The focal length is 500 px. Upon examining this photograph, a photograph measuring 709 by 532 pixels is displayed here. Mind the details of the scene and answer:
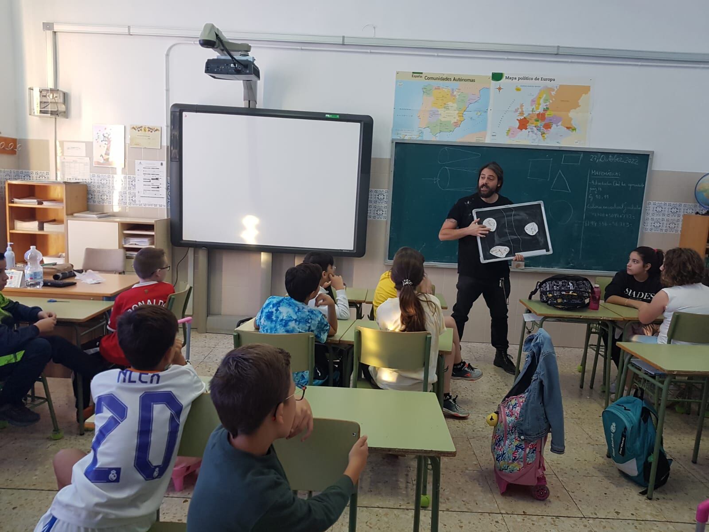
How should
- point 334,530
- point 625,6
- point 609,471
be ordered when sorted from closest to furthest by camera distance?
point 334,530, point 609,471, point 625,6

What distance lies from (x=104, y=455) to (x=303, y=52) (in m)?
4.39

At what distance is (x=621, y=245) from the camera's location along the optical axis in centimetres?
498

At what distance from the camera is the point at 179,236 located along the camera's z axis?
502 cm

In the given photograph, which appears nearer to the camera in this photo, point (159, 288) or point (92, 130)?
point (159, 288)

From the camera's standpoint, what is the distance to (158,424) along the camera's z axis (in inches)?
55.9

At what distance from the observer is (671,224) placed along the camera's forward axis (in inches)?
196

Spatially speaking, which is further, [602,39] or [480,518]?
[602,39]

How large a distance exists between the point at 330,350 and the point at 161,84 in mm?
3631

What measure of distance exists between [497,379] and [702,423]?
152 cm

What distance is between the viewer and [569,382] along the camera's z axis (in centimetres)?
412

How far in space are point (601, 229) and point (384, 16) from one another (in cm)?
299

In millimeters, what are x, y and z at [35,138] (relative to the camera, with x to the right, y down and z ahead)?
(-3237, -1293, 5059)

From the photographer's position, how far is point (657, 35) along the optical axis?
4809 mm

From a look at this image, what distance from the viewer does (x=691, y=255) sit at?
3.03 meters

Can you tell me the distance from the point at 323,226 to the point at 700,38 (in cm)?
408

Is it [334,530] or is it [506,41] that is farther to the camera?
[506,41]

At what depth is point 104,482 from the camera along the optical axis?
1.33 meters

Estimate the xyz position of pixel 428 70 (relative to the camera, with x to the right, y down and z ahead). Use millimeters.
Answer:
(724, -1908, 4859)

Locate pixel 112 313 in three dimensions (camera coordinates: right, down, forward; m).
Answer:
(-1.37, 0.27, 2.82)

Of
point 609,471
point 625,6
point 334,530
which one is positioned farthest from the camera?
point 625,6

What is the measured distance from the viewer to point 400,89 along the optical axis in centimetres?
488

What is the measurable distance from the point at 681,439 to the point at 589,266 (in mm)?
2193
